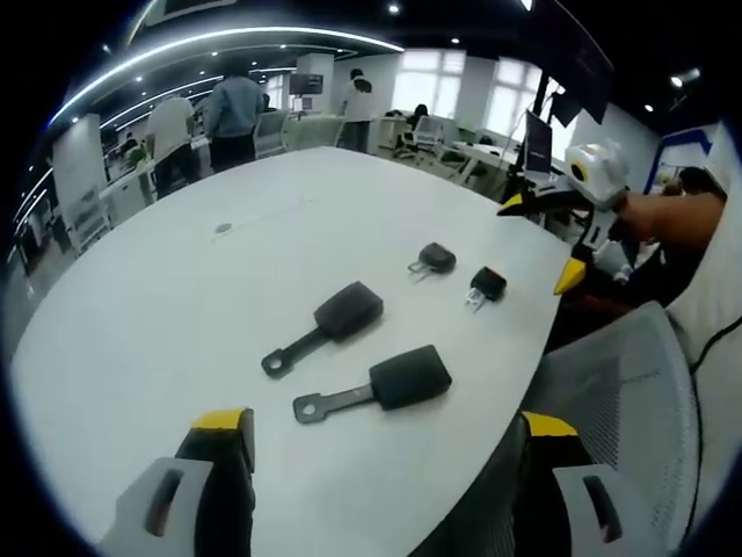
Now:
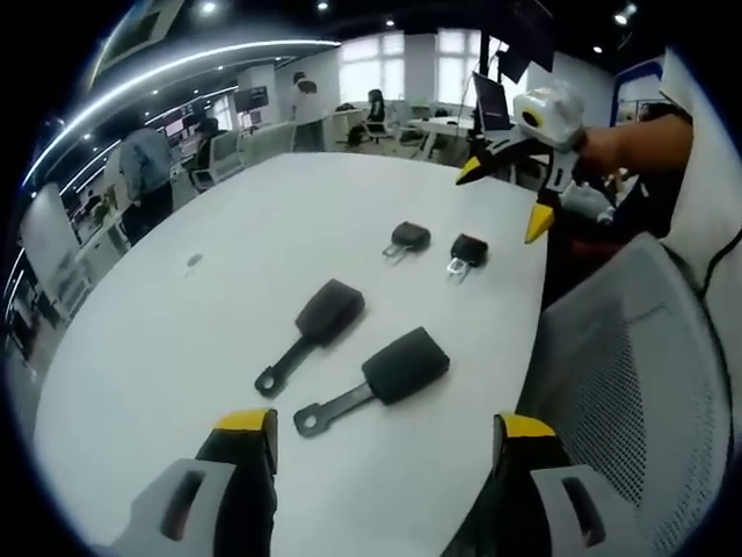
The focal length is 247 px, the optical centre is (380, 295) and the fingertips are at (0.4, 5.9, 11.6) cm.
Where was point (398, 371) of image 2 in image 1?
[402, 381]
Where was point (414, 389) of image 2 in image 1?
[414, 400]
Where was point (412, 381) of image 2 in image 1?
[413, 392]
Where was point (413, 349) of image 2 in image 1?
[420, 364]
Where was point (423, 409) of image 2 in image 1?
[419, 420]
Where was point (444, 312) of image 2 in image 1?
[456, 336]
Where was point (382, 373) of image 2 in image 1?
[387, 379]
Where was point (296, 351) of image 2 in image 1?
[309, 340]
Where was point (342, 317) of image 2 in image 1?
[360, 318]
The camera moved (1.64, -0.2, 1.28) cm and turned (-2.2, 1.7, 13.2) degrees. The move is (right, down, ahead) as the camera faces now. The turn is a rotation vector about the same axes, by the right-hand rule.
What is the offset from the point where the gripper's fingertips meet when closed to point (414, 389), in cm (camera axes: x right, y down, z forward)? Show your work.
Match in image 1: (414, 400)
Lens distortion: too large to triangulate
Depth by eye ≈ 21.5 cm
Right of the camera ≈ 3.1 cm
Down from the camera ≈ 8.6 cm
Offset = (right, down, depth) − fingertips = (3.1, 8.6, 21.5) − (0.4, 5.9, 11.6) = (2.7, 2.7, 9.9) cm
Between the fingers? no
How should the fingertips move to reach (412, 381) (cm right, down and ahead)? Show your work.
Match in image 1: (413, 392)
Lens distortion: too large to triangulate
Depth by eye ≈ 21.1 cm
Right of the camera ≈ 2.8 cm
Down from the camera ≈ 7.6 cm
Offset = (right, down, depth) − fingertips = (2.8, 7.6, 21.1) − (0.4, 5.9, 11.6) = (2.4, 1.7, 9.5) cm
Between the fingers? no
